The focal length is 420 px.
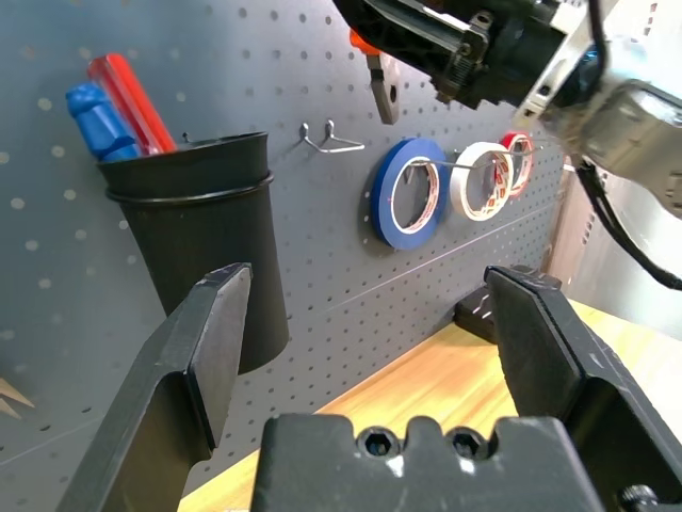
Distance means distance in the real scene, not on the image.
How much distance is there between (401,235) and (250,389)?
0.693 ft

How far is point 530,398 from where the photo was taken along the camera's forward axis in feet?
0.31

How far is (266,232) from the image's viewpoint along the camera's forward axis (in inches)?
8.54

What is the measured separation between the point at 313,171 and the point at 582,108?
20.0 centimetres

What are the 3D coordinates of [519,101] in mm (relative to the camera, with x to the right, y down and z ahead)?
(99, -86, 232)

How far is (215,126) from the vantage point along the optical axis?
0.934ft

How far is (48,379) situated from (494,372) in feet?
1.50

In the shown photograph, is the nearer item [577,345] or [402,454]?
[402,454]

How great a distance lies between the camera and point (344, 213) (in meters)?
0.39

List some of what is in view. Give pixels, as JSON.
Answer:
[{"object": "bare wire hook", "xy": [329, 137]}]

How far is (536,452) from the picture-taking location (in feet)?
0.19

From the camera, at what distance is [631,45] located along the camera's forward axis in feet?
0.70

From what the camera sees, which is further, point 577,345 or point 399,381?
point 399,381

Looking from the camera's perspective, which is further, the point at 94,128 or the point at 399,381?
the point at 399,381

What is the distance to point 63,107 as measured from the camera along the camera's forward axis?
224mm

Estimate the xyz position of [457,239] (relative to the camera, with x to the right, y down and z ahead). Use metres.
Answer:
(0.153, -0.023, 0.549)

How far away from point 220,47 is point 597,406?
11.09 inches

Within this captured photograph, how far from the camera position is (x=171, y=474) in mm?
80
